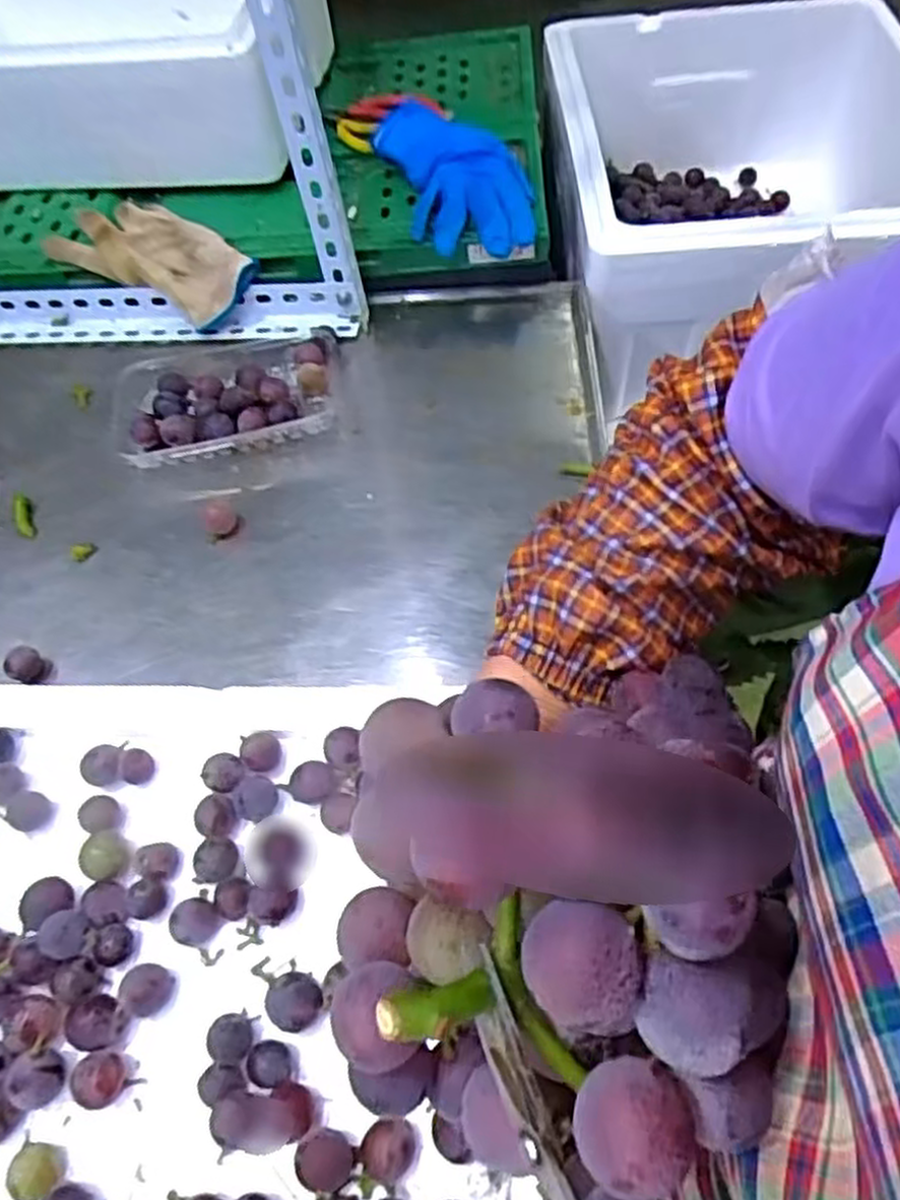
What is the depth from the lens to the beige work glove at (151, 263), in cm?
72.8
